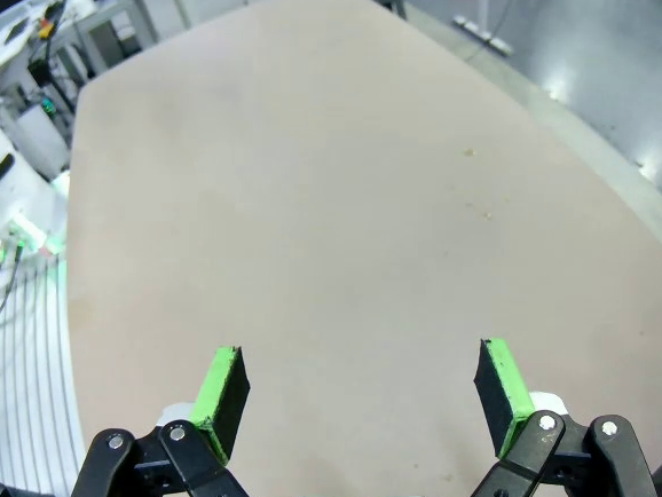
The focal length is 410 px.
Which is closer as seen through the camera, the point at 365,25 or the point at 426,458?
the point at 426,458

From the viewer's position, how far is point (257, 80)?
59.4 centimetres

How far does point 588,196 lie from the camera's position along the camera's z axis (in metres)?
0.379

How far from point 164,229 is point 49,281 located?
0.378 m

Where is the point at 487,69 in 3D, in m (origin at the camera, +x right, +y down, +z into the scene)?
(0.771, -0.894, 1.844)

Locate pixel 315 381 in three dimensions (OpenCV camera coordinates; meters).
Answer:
(-0.013, 0.109, 0.329)

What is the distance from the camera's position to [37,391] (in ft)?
1.690

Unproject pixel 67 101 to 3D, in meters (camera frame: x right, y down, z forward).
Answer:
(-1.424, -0.789, 1.835)

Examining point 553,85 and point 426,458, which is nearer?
point 426,458

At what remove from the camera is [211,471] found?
77 millimetres

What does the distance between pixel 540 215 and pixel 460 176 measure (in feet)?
0.306

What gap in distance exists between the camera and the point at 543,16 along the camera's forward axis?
209.7 cm

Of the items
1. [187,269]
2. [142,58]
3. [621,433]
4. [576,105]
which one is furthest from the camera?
[576,105]

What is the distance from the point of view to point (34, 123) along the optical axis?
1.756 meters

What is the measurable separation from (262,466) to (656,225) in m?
1.576

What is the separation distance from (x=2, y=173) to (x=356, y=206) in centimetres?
62.5

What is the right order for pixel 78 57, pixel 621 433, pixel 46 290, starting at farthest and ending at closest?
pixel 78 57 → pixel 46 290 → pixel 621 433

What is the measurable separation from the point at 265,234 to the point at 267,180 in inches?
2.99

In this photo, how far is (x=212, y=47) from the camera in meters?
0.694

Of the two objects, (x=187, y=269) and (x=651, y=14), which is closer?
(x=187, y=269)

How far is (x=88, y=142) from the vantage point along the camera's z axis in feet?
1.975

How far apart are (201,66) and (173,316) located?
472mm

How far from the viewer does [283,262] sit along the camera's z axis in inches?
15.74
